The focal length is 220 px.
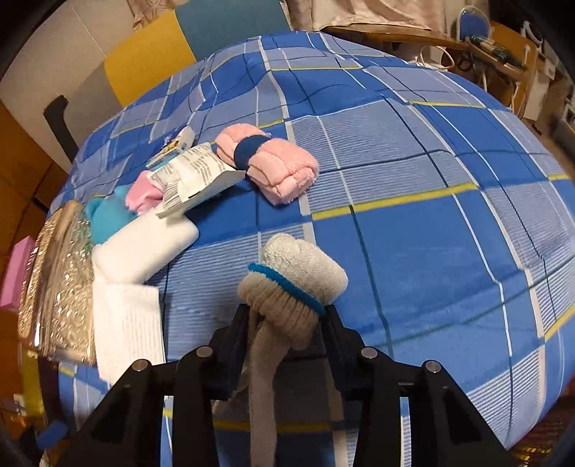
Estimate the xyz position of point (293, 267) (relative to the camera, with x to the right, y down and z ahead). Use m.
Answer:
(0.004, 0.008, 0.109)

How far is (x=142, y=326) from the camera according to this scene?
142 millimetres

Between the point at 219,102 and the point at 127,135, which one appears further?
the point at 127,135

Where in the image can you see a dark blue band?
[247,152]

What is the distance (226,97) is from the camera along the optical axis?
1.139ft

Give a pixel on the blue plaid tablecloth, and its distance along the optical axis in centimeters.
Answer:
(413, 234), 14.6 centimeters

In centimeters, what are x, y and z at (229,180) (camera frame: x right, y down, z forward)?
(-5.0, -6.2, 18.3)

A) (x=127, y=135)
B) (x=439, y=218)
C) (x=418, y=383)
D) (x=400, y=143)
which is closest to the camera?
(x=418, y=383)

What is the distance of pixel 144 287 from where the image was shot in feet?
0.480

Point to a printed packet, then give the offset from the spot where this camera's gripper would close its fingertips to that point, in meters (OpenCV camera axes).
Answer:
[195, 175], offset (-0.082, -0.105, 0.051)

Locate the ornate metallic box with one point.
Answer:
(58, 283)

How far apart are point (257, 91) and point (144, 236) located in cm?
31.6

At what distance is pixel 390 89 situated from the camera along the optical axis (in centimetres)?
23.7

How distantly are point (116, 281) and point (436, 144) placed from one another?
0.329 metres

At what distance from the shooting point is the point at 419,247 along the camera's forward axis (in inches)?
5.52

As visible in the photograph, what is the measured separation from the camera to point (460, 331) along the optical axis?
10.5 centimetres

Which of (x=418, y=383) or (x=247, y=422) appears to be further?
(x=247, y=422)

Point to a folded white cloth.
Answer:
[133, 273]

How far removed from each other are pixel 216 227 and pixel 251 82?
31.7cm

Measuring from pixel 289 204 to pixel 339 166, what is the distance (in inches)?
2.40

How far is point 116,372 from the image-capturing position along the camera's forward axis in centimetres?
12.9

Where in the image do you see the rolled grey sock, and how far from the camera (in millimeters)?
(295, 283), 107 millimeters

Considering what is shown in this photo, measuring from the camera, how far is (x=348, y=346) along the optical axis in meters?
0.081
